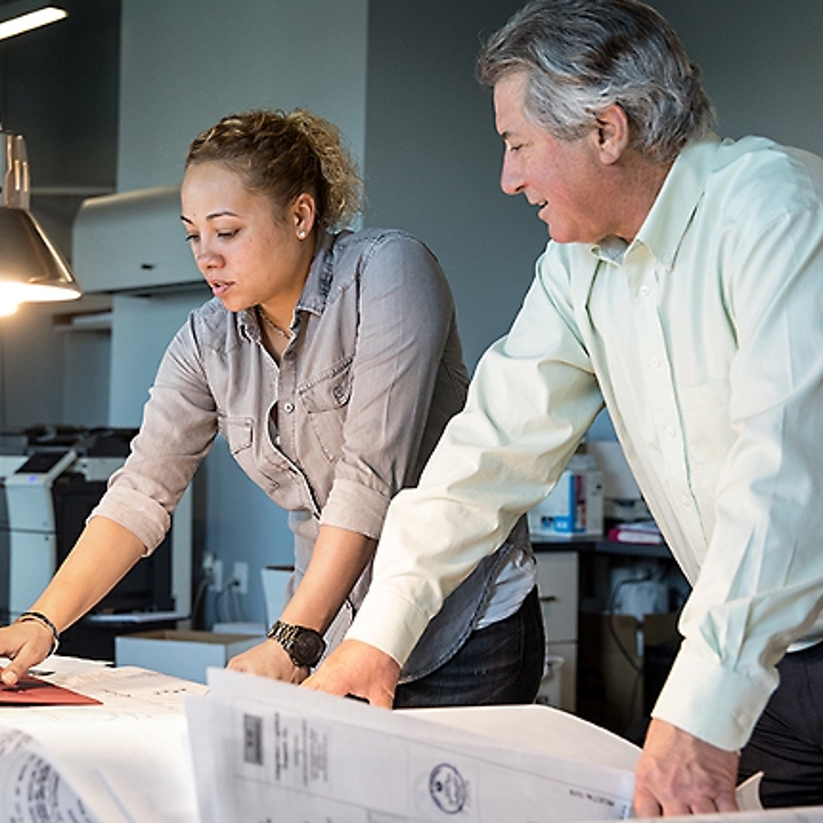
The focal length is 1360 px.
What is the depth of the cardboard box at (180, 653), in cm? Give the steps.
Edge pixels: (116, 638), (254, 646)
Real size: about 37.1 cm
Size in pixels = sqrt((254 - 116)^2 + (646 - 638)^2) = 138 px
Depth = focal length * real size / size in pixels = 1360 * 37.1 / 138 = 365.6 cm
